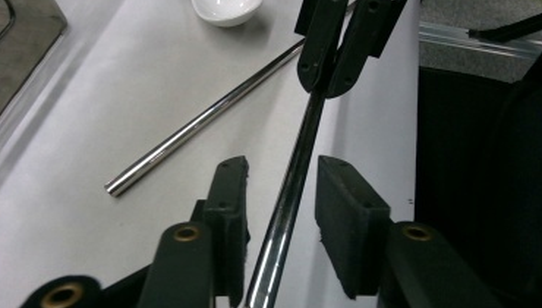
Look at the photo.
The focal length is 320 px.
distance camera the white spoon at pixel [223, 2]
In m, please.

About 0.228 metres.

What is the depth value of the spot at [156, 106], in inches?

About 7.5 inches.

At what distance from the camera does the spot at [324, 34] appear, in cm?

About 11.0 centimetres.

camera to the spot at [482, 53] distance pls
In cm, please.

About 115.8 centimetres.

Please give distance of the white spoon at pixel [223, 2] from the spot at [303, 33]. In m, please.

About 0.135 metres.

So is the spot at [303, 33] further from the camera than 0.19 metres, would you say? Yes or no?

No.

